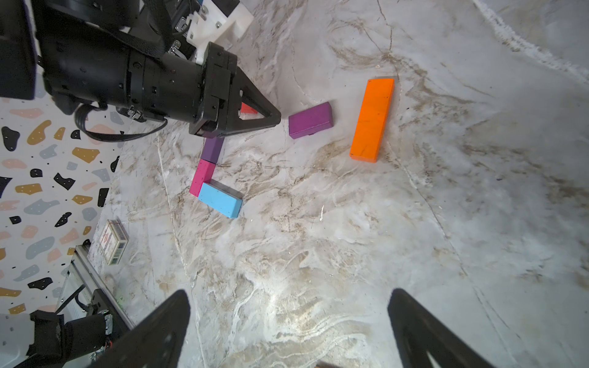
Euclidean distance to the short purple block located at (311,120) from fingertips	21.7 centimeters
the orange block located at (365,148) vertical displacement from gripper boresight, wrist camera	up 1.7 centimeters
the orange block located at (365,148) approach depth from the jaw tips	15.8 centimeters
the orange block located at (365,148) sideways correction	right 8.1 centimeters
